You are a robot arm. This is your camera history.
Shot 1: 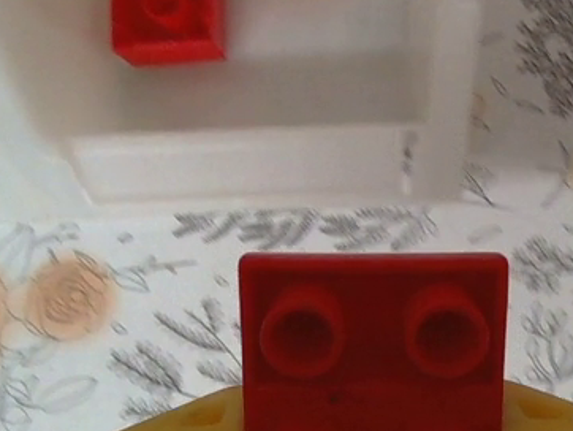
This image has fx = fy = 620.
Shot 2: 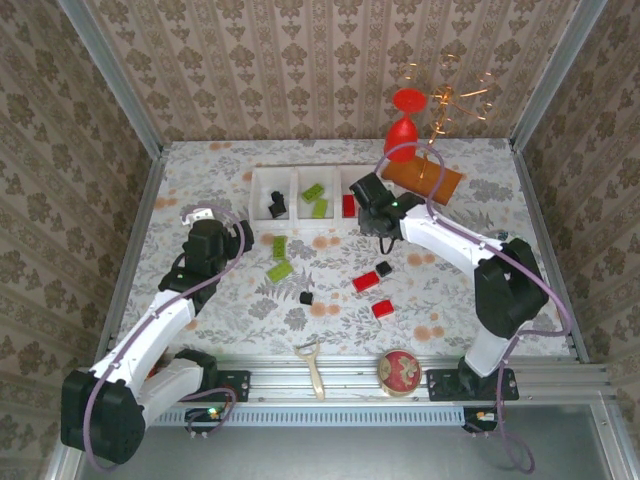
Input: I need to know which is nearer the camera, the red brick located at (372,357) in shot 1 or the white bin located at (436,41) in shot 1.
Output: red brick
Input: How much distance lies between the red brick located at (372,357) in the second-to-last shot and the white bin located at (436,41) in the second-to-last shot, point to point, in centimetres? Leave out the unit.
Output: 8.9
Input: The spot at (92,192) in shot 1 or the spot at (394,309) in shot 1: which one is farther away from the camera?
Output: spot at (92,192) in shot 1
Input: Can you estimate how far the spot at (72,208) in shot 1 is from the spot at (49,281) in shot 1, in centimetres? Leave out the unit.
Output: 4.7
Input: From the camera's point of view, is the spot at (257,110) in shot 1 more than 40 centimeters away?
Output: no
